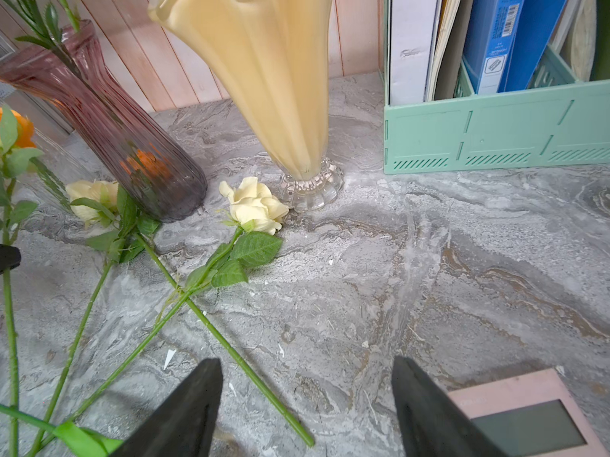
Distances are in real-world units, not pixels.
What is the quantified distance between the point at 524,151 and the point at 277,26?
0.280 metres

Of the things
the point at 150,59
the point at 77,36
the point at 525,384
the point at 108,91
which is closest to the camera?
the point at 525,384

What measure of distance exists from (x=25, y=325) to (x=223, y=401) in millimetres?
330

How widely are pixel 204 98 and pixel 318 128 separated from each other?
0.487m

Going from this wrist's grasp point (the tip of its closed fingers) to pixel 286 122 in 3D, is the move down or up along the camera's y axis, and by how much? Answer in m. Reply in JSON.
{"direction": "up", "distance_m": 0.142}

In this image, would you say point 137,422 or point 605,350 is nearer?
point 605,350

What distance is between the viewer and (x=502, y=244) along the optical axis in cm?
25.2

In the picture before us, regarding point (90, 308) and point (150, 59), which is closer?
point (90, 308)

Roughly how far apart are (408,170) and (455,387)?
8.80 inches

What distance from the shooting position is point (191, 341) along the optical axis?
28.2 cm

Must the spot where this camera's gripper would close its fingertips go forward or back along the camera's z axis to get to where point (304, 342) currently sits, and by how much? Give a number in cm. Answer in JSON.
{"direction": "forward", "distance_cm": 15.5}

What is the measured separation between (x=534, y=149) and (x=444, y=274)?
6.39 inches

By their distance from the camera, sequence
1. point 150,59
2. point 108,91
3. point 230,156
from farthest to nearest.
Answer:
1. point 150,59
2. point 230,156
3. point 108,91

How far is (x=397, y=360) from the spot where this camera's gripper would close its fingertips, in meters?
0.033

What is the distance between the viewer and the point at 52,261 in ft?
1.376

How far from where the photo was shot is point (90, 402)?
27.0 centimetres

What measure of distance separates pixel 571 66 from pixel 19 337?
2.379ft

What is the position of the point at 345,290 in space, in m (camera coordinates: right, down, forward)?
(0.042, 0.061, 0.268)

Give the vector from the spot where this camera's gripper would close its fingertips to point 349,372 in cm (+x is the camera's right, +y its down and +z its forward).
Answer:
(3.7, 7.0, 13.2)

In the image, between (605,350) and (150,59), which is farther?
(150,59)

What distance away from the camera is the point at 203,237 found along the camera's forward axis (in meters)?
0.362

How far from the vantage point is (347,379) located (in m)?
0.225

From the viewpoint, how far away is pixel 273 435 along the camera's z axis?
0.714 feet

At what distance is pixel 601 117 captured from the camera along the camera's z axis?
0.754 ft

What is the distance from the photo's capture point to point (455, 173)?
0.310 metres

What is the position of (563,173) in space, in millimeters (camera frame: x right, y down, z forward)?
(282, -56, 274)

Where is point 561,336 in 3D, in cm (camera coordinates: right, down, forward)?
(20.6, 8.1, 20.3)
